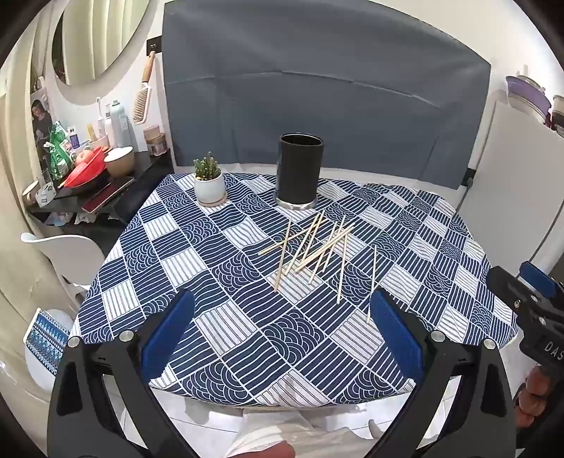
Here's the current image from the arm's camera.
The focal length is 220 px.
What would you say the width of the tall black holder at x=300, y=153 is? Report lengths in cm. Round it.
10 cm

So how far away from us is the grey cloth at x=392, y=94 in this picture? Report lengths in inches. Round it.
21 in

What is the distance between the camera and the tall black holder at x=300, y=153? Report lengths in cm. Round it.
45 cm

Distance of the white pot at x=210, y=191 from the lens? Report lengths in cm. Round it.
49 cm

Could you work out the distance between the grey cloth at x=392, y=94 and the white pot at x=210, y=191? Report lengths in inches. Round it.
24 in

